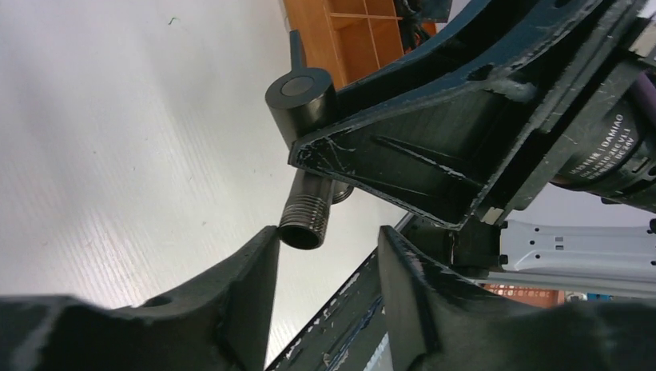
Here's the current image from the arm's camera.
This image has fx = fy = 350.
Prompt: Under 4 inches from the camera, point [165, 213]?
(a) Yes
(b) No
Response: b

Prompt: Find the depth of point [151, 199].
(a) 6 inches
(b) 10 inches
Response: b

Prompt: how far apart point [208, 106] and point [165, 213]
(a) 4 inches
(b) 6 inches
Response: a

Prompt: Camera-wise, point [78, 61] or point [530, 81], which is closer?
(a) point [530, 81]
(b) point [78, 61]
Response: a

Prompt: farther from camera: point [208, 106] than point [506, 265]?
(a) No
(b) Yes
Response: a

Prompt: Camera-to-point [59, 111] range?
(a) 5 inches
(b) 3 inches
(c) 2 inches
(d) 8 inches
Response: d

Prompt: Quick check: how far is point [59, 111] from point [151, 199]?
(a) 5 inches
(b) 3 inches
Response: b

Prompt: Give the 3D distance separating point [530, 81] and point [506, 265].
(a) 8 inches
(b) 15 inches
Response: b

